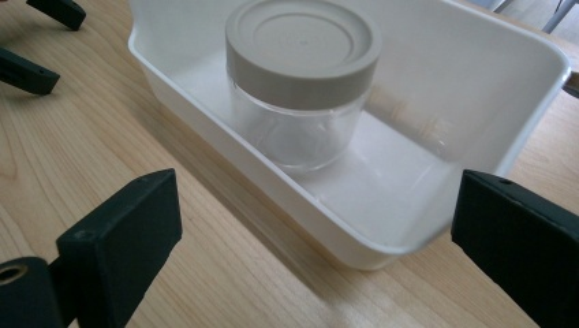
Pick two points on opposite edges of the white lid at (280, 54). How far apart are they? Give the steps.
Physical span ≈ 7.1 cm
Edge pixels: (227, 54), (378, 54)
Span in the image = 378 - 227 = 151 px
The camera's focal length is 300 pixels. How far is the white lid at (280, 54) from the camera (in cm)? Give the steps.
Distance from the camera = focal length × physical span / span in the image = 300 × 7.1 / 151 = 14.1 cm
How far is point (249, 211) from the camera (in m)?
0.188
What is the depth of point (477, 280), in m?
0.171
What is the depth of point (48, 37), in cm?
28.4
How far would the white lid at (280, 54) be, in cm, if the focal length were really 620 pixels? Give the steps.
Distance from the camera = focal length × physical span / span in the image = 620 × 7.1 / 151 = 29.2 cm
